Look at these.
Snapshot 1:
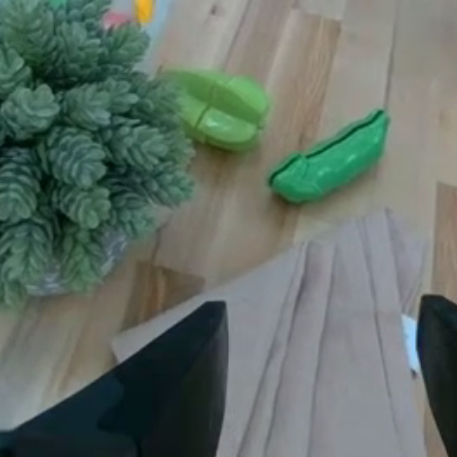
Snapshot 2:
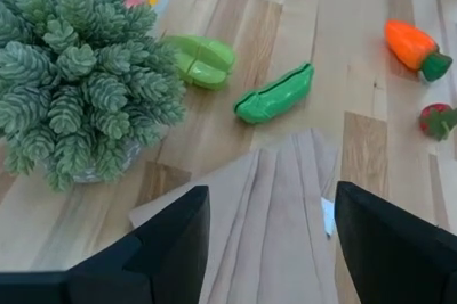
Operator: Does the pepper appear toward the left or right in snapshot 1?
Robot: right
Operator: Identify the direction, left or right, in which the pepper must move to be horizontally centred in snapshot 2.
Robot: left
